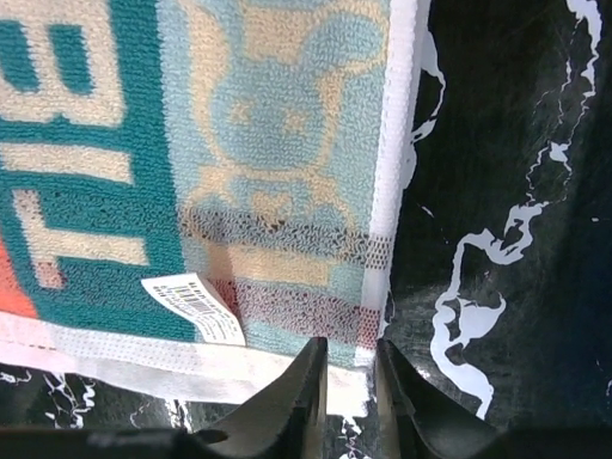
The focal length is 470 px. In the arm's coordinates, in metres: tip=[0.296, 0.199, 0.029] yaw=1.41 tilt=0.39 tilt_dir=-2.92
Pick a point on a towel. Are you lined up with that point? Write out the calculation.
Towel: pixel (201, 147)
Spot straight below the gripper: (355, 332)
Offset right in the picture ≈ -0.042 m
Offset up in the picture ≈ 0.061 m
Picture right, in the arm's axes = (cos(yaw), sin(yaw)) = (cos(1.41), sin(1.41)) = (0.160, 0.987)
Picture up, in the arm's axes = (-sin(yaw), cos(yaw)) = (-0.987, 0.160)
Move = offset right × picture right + offset up × picture up = -0.042 × (0.160, 0.987) + 0.061 × (-0.987, 0.160) = (-0.067, -0.032) m
Goal = tip + move = (0.296, 0.199) + (-0.067, -0.032) = (0.229, 0.167) m
Length of the move = √((-0.067)² + (-0.032)²) = 0.074 m
Lined up (within 0.02 m)? 0.074 ≥ 0.02, so no
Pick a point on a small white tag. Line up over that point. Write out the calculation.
Small white tag: pixel (188, 295)
Spot straight below the gripper: (355, 332)
Offset right in the picture ≈ -0.057 m
Offset up in the picture ≈ 0.012 m
Picture right, in the arm's axes = (cos(yaw), sin(yaw)) = (cos(1.41), sin(1.41)) = (0.160, 0.987)
Picture up, in the arm's axes = (-sin(yaw), cos(yaw)) = (-0.987, 0.160)
Move = offset right × picture right + offset up × picture up = -0.057 × (0.160, 0.987) + 0.012 × (-0.987, 0.160) = (-0.021, -0.054) m
Goal = tip + move = (0.296, 0.199) + (-0.021, -0.054) = (0.275, 0.145) m
Length of the move = √((-0.021)² + (-0.054)²) = 0.058 m
Lined up before moving (within 0.02 m)? 0.058 ≥ 0.02, so no
